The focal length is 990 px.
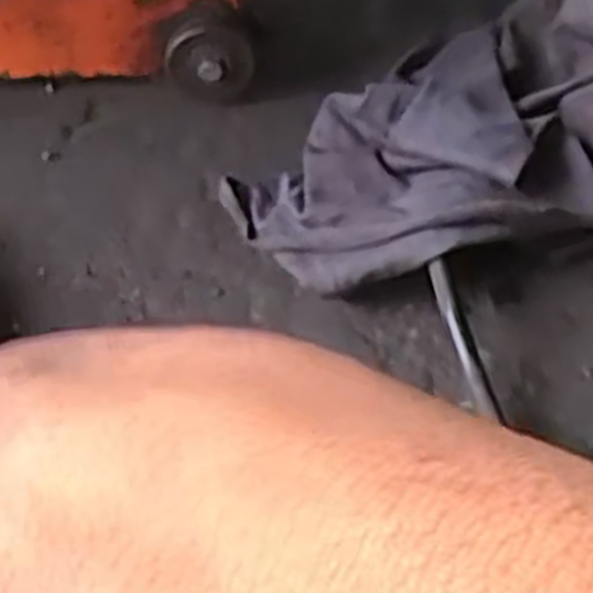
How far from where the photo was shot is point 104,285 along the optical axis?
478mm

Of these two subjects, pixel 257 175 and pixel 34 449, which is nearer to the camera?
pixel 34 449

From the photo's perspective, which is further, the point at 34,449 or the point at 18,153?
the point at 18,153

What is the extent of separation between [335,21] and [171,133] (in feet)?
0.588

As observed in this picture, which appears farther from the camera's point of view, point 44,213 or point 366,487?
point 44,213

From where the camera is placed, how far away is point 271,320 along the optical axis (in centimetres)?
46.8

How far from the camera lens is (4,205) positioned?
50.7 centimetres

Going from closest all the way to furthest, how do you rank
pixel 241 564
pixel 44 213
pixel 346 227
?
pixel 241 564
pixel 346 227
pixel 44 213

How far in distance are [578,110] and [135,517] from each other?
17.78 inches

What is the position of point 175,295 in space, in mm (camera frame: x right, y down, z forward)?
(-58, -1, 476)

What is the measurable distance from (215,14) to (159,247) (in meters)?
0.137

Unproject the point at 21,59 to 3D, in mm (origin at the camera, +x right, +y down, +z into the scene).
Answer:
(-157, -135, 545)

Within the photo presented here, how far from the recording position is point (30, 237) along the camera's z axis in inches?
19.53

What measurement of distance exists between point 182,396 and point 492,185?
0.375 meters

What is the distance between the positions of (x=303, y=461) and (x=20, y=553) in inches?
1.27

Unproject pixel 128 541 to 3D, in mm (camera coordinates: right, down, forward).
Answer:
(-17, 24, 101)

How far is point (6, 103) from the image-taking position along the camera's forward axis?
0.566 m

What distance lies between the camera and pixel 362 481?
3.80 inches

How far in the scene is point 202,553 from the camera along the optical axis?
9.7cm

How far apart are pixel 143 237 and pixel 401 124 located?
0.139m

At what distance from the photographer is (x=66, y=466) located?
0.110 metres

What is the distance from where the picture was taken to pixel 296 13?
65.1 cm

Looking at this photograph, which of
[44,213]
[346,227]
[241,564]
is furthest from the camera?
[44,213]
